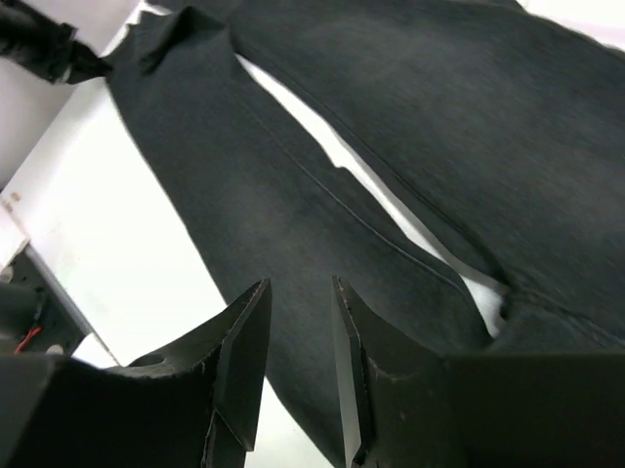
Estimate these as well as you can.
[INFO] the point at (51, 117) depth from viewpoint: 0.62 metres.
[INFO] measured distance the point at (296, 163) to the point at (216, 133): 0.12 metres.
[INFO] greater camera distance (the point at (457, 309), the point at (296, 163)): The point at (296, 163).
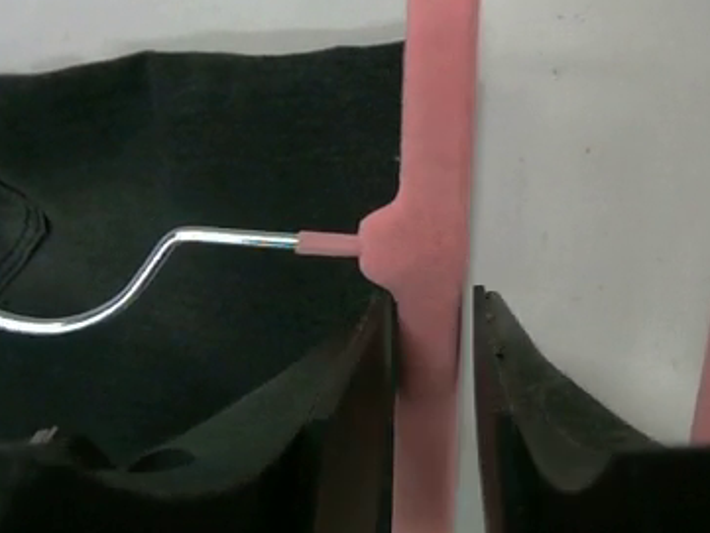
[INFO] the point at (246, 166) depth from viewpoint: 0.29 metres.
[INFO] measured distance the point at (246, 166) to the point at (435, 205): 0.16 metres.
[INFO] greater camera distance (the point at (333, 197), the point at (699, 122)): The point at (333, 197).
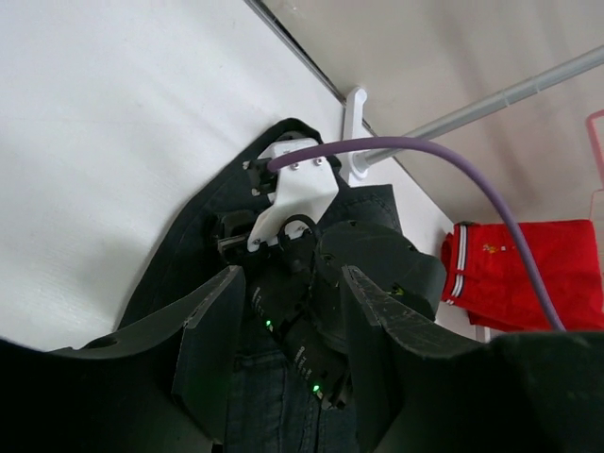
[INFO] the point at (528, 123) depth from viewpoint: 0.71 metres.
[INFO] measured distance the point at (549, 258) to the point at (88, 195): 0.76 metres.
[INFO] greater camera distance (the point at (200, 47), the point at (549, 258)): The point at (549, 258).
